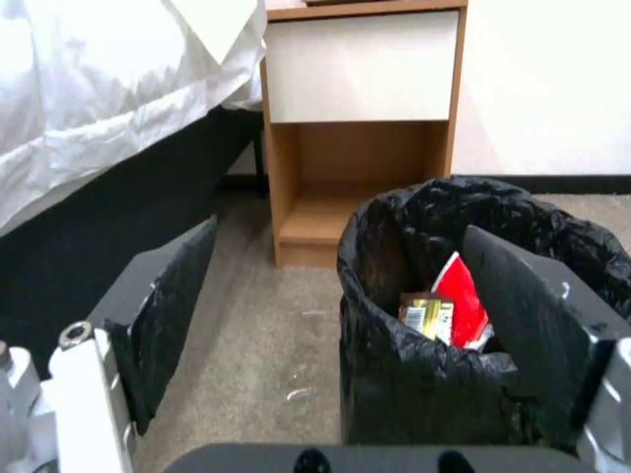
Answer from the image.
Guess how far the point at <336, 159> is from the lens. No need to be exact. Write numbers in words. one hundred four centimetres
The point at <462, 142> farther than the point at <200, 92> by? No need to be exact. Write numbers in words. fifty-seven centimetres
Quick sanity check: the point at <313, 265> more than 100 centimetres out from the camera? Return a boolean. false
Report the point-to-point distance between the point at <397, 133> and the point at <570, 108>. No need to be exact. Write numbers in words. fifty-two centimetres
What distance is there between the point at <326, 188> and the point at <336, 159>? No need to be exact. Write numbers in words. nine centimetres
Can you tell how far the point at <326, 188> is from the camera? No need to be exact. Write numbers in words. one hundred one centimetres
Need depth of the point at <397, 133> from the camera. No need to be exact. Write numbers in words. ninety-eight centimetres
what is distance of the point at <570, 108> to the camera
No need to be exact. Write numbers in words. ninety-five centimetres
